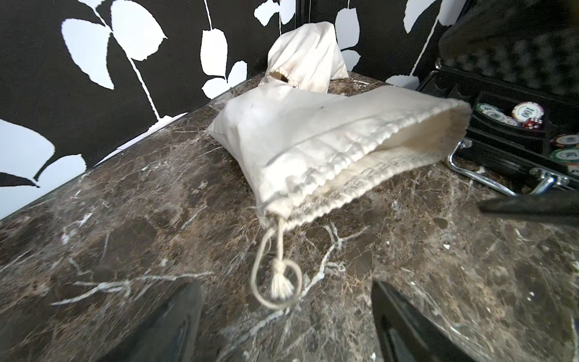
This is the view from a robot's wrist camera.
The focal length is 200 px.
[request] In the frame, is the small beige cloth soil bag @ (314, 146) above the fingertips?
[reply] yes
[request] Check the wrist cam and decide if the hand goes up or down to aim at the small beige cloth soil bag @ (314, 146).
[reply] up
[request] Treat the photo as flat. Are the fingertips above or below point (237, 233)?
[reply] below
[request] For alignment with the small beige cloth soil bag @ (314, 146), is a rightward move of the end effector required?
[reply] yes
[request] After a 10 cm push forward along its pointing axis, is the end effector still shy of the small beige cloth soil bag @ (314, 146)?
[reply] no
